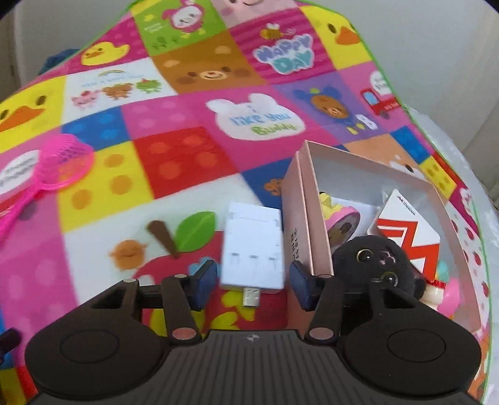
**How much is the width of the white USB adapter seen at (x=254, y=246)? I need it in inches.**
About 1.9 in.

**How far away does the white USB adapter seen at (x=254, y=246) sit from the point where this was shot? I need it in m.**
About 0.183 m.

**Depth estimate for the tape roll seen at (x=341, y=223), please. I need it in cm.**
About 17.6 cm.

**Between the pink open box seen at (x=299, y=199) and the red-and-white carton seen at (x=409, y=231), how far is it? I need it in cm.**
About 11.5 cm.

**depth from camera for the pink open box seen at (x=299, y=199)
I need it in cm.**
About 18.0 cm.

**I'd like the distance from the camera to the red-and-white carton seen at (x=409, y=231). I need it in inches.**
About 7.2 in.

